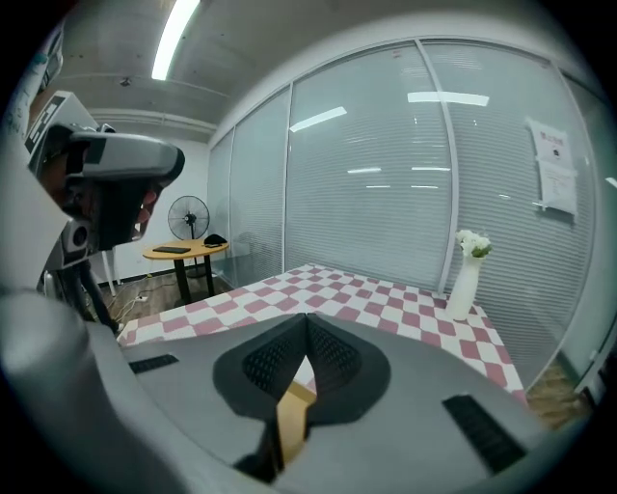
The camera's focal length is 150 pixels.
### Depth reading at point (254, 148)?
The depth of point (254, 148) is 1.31m.

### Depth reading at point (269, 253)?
The depth of point (269, 253) is 1.32m.

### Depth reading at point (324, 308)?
The depth of point (324, 308) is 0.50m.

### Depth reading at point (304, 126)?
The depth of point (304, 126) is 0.93m.

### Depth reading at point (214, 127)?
The depth of point (214, 127) is 1.91m.

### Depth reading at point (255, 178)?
The depth of point (255, 178) is 1.33m.

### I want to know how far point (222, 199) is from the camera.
As far as I can tell, point (222, 199) is 1.87m from the camera.

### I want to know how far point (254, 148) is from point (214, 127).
The direct distance between point (254, 148) and point (214, 127) works out to 1.67m.

